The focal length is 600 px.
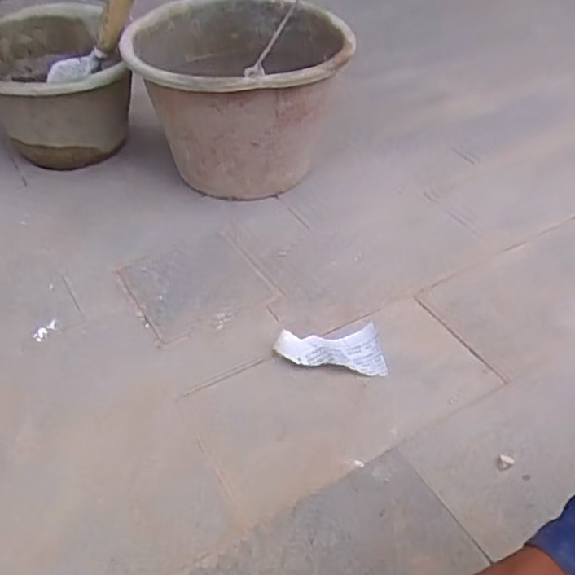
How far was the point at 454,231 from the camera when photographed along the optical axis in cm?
79.5

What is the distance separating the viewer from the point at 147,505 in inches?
20.14

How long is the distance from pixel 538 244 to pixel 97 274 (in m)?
0.556

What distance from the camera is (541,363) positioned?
63.1 centimetres

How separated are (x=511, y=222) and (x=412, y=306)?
0.784ft

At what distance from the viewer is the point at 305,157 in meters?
0.821

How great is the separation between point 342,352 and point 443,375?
0.107 meters

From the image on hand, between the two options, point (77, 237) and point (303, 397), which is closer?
point (303, 397)

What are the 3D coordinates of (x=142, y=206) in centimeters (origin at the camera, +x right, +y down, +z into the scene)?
(-19.5, -10.9, 81.1)

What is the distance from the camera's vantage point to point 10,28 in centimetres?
89.9

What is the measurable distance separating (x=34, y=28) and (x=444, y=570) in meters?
0.913

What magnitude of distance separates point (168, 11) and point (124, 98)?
0.420ft

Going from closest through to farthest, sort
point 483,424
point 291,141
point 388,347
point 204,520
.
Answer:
point 204,520, point 483,424, point 388,347, point 291,141

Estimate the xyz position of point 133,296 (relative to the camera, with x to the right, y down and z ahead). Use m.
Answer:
(-0.177, 0.010, 0.692)

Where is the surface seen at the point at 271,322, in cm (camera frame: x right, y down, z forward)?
(-1.8, 3.9, 67.3)

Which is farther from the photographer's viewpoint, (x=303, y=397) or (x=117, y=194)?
(x=117, y=194)

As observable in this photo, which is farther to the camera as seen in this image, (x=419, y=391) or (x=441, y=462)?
(x=419, y=391)

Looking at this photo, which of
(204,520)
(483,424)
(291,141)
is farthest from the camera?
(291,141)

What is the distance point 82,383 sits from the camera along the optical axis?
59.5 cm

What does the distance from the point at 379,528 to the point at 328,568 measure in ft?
0.186

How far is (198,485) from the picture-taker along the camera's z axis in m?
0.522

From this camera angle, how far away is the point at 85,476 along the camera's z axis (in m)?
0.524

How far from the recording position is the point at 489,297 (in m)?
0.709
